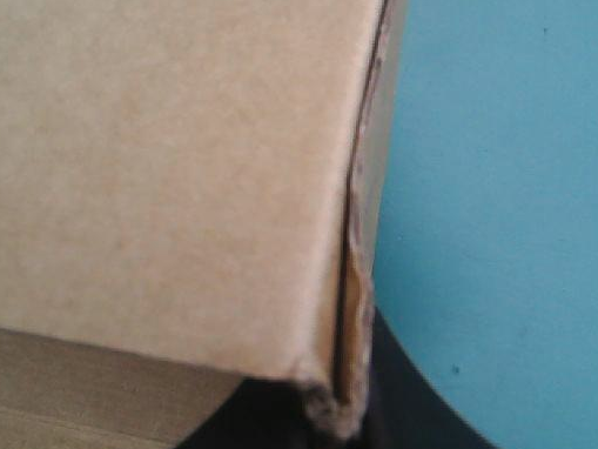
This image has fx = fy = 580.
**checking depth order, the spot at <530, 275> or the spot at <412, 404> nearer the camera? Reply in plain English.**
Closer: the spot at <412, 404>

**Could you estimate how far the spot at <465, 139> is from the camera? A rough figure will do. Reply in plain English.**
Its depth is about 28 centimeters.

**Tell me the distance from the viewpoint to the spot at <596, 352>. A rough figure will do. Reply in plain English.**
Looks like 27 centimeters.

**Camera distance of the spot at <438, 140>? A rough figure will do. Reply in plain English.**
Looks like 29 centimeters.

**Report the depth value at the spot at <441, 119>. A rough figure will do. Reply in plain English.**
It's 29 centimeters away.

